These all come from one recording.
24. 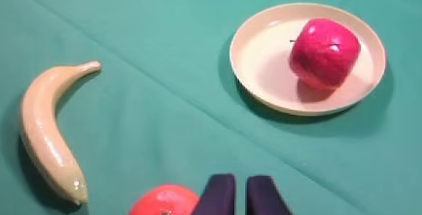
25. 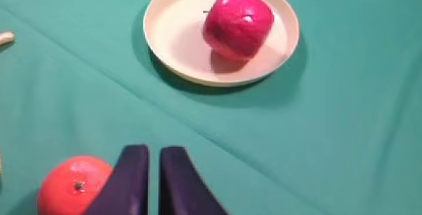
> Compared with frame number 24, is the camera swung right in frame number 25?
yes
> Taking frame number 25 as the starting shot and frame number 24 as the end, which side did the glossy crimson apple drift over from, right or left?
left
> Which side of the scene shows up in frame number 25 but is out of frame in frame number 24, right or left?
right
